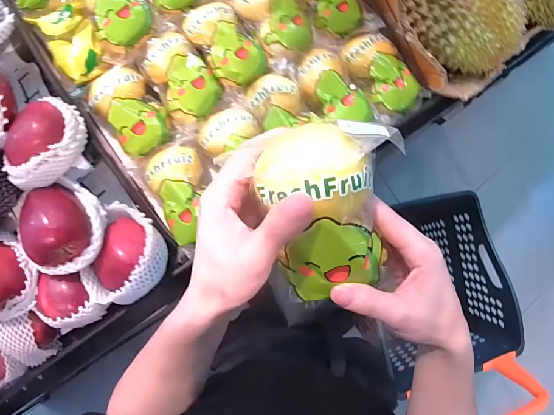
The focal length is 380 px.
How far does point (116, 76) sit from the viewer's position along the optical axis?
1.309 feet

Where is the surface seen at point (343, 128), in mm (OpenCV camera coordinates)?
(38, -46, 211)

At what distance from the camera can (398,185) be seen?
1.340 m

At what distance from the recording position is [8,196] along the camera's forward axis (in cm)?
33.4

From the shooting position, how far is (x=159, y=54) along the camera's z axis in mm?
408

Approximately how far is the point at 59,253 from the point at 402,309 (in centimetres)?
35.2

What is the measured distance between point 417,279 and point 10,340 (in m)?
0.474

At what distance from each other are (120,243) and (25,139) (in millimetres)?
163

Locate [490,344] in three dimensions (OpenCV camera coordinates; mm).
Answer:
(566, 351, 820)

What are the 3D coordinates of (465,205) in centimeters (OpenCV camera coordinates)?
(54.9, -1.0, 99.6)

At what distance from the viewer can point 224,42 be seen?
0.423m

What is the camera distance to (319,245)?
0.229m

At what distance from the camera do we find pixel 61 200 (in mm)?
363

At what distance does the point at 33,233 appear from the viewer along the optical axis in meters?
0.337

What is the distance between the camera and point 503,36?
38.3cm
